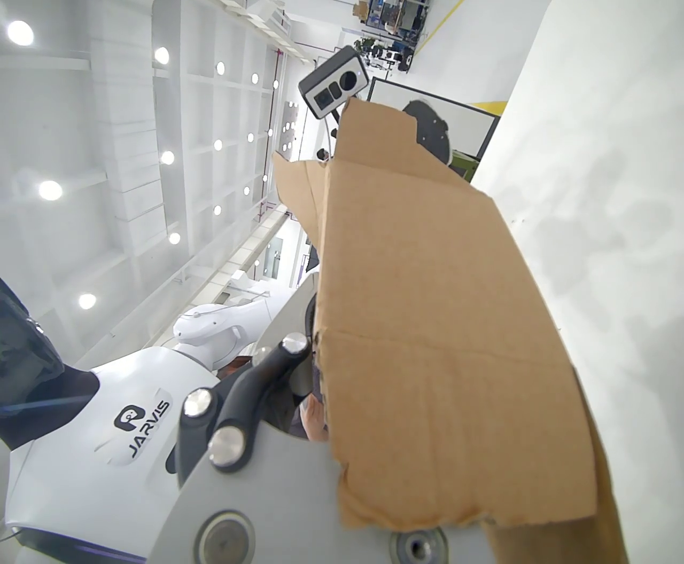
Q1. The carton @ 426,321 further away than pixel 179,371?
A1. No.

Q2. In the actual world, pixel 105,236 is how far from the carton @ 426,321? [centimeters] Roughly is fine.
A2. ~535 cm.

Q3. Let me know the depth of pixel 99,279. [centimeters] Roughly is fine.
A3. ~377 cm.

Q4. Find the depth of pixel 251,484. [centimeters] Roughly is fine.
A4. ~5 cm.

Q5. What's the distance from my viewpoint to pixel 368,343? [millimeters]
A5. ~64 mm.

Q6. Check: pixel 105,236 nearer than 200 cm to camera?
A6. No.

